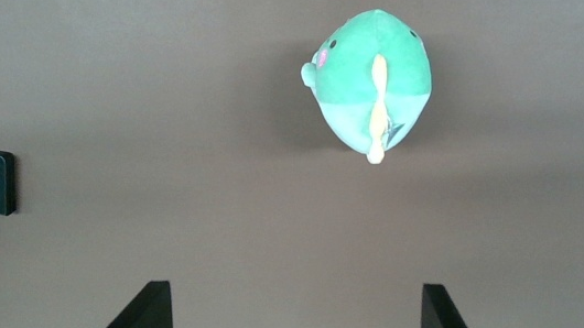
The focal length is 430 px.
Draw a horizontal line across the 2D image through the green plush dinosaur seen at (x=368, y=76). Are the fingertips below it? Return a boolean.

true

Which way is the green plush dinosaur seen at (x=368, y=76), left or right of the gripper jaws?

right

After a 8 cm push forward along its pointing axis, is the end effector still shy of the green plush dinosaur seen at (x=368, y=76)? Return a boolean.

true

